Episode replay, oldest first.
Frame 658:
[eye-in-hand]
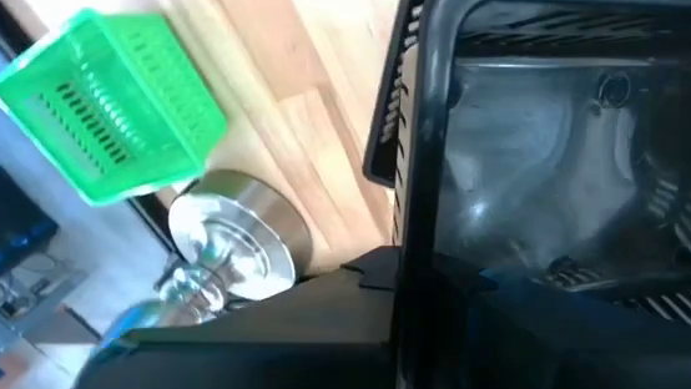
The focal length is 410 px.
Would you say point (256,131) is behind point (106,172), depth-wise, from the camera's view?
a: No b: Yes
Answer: a
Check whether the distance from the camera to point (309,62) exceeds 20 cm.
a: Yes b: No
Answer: a
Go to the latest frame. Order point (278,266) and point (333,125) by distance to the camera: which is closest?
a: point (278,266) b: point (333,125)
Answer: b
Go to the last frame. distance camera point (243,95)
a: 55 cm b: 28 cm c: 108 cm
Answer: b
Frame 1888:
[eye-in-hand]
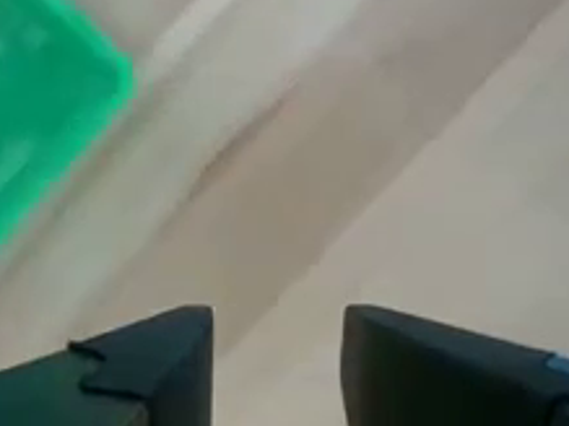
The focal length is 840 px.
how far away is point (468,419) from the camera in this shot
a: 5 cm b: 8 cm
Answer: b
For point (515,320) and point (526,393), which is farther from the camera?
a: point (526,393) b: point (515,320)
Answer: b
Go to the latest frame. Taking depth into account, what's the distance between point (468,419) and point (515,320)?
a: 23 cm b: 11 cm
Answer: a
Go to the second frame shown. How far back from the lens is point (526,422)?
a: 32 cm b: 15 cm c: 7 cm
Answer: c
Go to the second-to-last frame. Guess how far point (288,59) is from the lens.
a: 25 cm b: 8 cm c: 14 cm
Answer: a
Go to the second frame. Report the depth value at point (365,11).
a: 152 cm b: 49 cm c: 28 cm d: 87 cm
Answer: c
